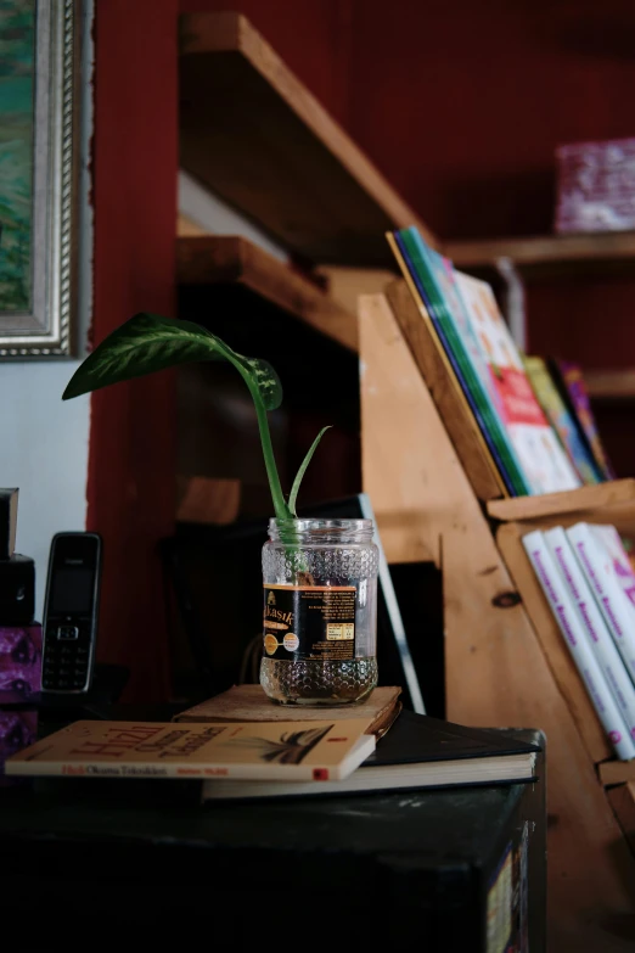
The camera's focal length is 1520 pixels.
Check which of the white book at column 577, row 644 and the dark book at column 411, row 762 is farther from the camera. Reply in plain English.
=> In terms of distance to the camera, between the white book at column 577, row 644 and the dark book at column 411, row 762 the larger belongs to the white book.
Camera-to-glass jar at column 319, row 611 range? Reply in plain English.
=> The distance from the camera to the glass jar at column 319, row 611 is 1.09 m.
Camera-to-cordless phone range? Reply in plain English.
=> The distance between the camera and the cordless phone comes out to 1.22 m.
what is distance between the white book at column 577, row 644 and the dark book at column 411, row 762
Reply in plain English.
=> A string stretched from the white book at column 577, row 644 to the dark book at column 411, row 762 would measure 0.42 m.
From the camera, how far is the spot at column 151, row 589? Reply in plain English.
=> The range from the camera to the spot at column 151, row 589 is 1.51 m.
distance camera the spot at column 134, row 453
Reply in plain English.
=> Judging by eye, the spot at column 134, row 453 is 1.47 m from the camera.
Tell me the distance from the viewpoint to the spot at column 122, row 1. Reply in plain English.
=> In camera coordinates, the spot at column 122, row 1 has a depth of 1.45 m.
